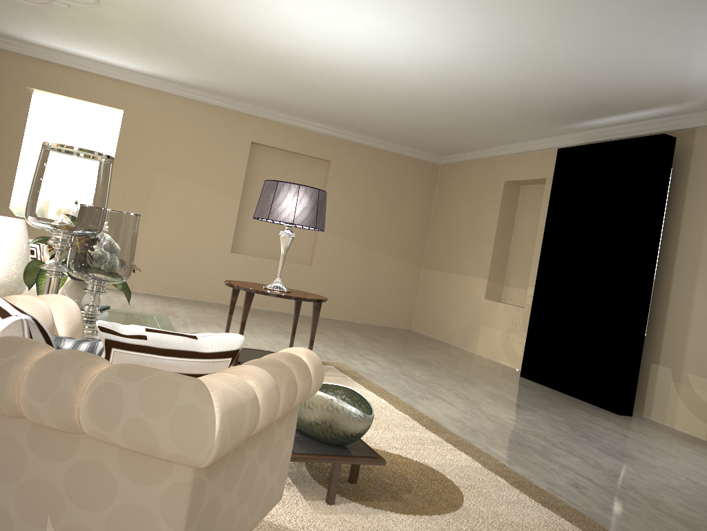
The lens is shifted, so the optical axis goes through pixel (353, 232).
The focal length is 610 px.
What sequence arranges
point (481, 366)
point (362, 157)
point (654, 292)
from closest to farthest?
point (654, 292)
point (481, 366)
point (362, 157)

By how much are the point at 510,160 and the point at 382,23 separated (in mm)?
3196

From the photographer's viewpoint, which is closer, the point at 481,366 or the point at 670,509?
the point at 670,509

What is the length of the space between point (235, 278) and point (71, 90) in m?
2.71

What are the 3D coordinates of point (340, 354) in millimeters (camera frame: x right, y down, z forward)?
(-111, 1000, 5033)

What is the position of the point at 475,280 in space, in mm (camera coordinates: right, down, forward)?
(1398, 546, 7013)

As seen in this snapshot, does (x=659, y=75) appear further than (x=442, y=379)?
No

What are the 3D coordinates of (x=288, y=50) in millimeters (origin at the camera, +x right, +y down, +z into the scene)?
(-528, -1485, 4999)

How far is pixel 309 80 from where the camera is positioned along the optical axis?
5.76 metres

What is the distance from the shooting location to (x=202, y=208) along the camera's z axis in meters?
7.06

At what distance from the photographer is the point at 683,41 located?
11.6 feet

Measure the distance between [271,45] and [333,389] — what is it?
347cm

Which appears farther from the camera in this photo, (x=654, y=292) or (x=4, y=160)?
(x=4, y=160)

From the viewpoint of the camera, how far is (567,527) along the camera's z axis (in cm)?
210

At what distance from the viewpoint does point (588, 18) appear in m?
3.46

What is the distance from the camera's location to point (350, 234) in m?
7.77

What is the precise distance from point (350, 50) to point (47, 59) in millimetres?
3592

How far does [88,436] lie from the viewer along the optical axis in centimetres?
103

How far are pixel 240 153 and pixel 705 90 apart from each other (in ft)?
15.7

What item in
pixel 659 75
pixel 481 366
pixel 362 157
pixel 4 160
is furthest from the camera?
pixel 362 157

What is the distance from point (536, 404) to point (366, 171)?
4141 mm

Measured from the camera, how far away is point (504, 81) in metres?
4.80

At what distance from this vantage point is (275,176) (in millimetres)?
7521
